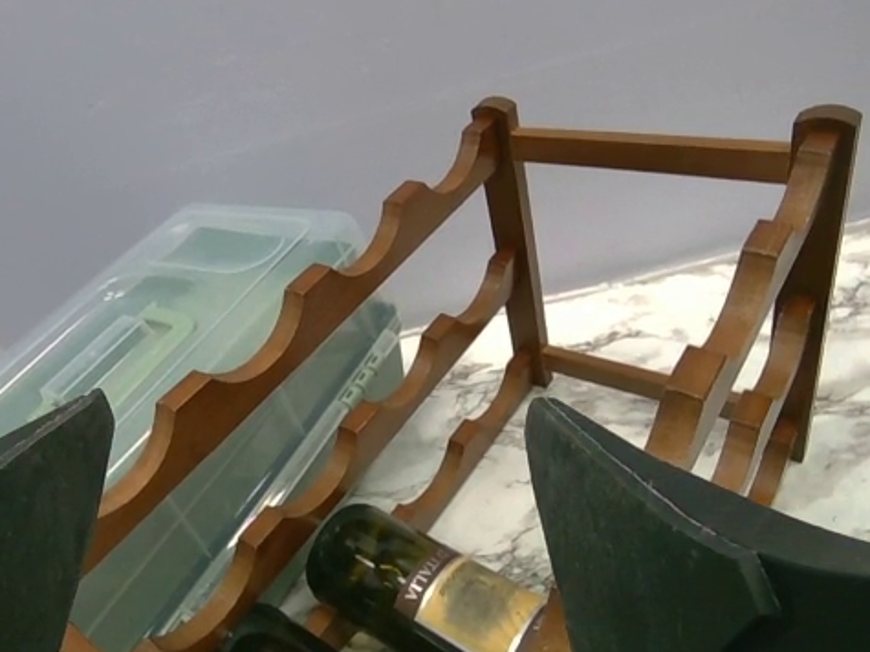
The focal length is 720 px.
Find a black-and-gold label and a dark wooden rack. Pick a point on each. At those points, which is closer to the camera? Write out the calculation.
Black-and-gold label: at (473, 607), depth ~ 41.2 cm
Dark wooden rack: at (786, 266), depth ~ 34.0 cm
Compare the depths: 34.0 < 41.2
Answer: dark wooden rack
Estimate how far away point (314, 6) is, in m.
0.586
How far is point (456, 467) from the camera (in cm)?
57.1
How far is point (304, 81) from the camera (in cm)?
62.2
